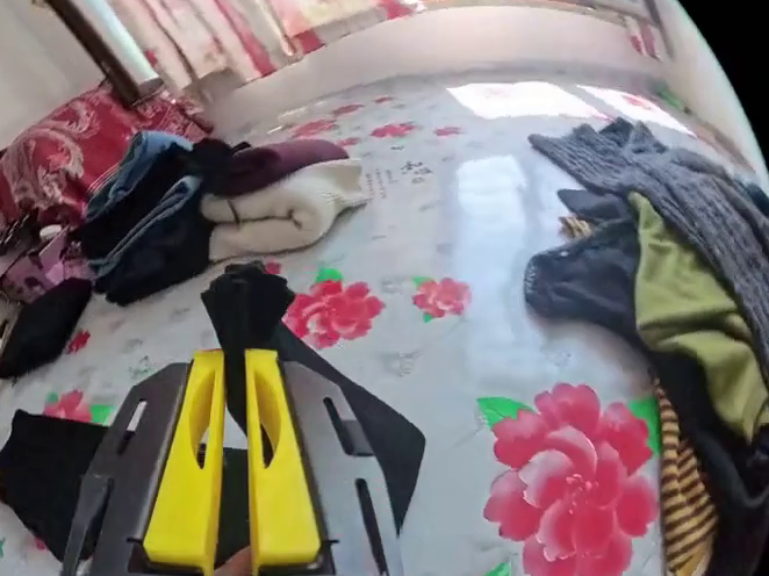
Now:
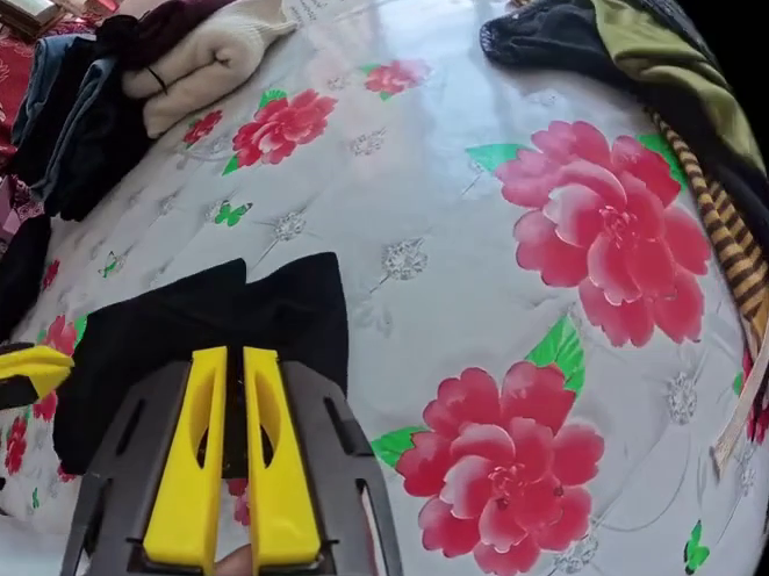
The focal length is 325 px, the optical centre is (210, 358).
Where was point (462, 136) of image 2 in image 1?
[479, 381]
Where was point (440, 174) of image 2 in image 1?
[449, 417]
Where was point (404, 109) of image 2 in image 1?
[439, 337]
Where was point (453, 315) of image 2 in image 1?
[419, 543]
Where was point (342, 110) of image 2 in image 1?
[386, 318]
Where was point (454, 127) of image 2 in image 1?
[476, 371]
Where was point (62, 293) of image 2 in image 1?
[85, 368]
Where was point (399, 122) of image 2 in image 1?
[431, 351]
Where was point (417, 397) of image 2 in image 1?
out of view
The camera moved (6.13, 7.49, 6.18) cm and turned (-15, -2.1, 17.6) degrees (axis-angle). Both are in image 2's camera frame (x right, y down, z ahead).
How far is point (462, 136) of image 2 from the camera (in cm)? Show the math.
Match in image 1: (479, 381)
Lens distortion: too large to triangulate
Depth by eye ≈ 22.3 cm
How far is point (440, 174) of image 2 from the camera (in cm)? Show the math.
Match in image 1: (449, 417)
Lens distortion: too large to triangulate
Depth by eye ≈ 23.5 cm
